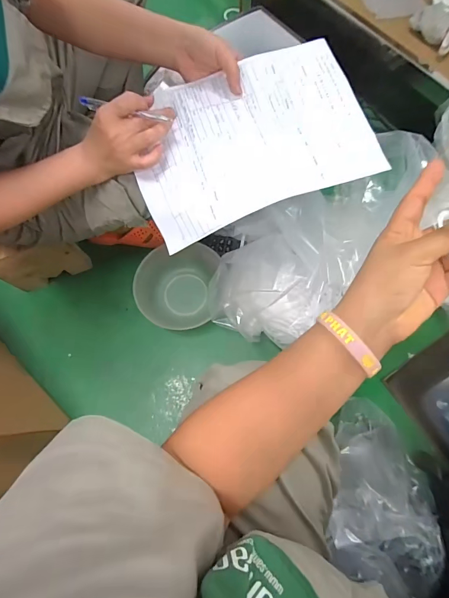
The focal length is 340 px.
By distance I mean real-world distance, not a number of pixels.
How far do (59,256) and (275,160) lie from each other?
1.655 ft

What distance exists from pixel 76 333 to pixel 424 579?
0.741m

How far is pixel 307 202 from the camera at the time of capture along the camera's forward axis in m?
0.533

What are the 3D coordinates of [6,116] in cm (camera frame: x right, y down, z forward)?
(-23.0, -19.2, 35.7)

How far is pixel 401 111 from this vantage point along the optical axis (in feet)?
3.070

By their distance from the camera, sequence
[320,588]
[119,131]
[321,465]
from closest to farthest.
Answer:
1. [320,588]
2. [321,465]
3. [119,131]

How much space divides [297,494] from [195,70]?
1.664 ft

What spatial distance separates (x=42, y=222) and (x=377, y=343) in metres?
0.496

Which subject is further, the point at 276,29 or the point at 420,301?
the point at 276,29

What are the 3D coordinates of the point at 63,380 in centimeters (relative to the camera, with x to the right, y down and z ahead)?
(-33.2, 16.8, 69.6)

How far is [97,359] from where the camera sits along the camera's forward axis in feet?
2.363

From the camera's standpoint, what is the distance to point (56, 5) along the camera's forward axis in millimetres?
434

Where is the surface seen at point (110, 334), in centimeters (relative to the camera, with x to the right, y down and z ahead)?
(-24.7, 7.6, 73.4)

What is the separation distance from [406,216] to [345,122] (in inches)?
8.08

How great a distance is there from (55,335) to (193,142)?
52.0 centimetres

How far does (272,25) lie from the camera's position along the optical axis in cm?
79.1

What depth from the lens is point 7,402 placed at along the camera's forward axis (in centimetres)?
58.3

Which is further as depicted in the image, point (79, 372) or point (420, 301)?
point (79, 372)

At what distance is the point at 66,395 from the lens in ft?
2.275

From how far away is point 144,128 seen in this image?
0.395 metres

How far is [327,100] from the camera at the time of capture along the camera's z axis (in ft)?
1.371

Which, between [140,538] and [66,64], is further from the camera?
[66,64]

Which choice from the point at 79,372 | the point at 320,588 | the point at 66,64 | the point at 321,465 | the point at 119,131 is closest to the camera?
the point at 320,588
